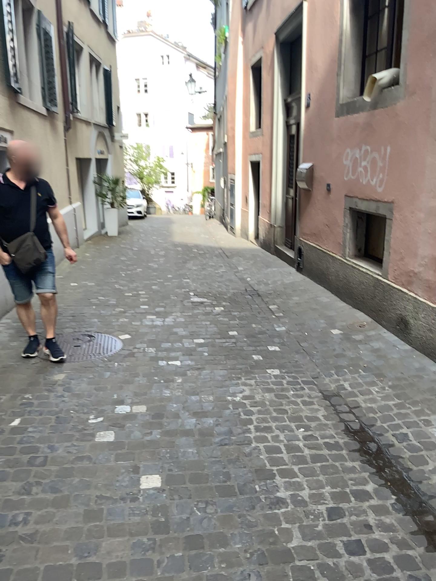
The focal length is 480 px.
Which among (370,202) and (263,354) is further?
(370,202)

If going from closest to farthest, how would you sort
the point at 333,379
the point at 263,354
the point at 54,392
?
1. the point at 54,392
2. the point at 333,379
3. the point at 263,354

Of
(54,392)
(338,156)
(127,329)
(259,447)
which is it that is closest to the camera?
(259,447)

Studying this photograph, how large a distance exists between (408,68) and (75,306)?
145 inches

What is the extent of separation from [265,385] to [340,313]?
1.69m

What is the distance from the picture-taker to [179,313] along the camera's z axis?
4.75 metres

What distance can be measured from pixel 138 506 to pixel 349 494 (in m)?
0.93

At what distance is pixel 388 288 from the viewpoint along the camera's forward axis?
4125 millimetres

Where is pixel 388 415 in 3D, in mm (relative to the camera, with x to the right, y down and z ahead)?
(994, 762, 2801)

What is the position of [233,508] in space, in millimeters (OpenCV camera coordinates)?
(72, 957, 2059)

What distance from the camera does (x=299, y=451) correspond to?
2.48 meters

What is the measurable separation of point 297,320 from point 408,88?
2.13 meters

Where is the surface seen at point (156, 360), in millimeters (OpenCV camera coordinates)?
(-451, 573, 3604)

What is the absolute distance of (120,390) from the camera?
10.2ft

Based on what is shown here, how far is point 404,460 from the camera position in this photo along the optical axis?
94.1 inches

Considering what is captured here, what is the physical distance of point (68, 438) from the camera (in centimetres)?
254

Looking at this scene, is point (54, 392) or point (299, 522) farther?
point (54, 392)

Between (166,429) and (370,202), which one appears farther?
(370,202)

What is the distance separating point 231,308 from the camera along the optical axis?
4.91m

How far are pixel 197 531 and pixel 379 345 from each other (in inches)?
93.5

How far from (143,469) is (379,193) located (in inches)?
120

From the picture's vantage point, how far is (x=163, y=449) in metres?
2.47

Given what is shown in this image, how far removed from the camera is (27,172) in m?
3.45
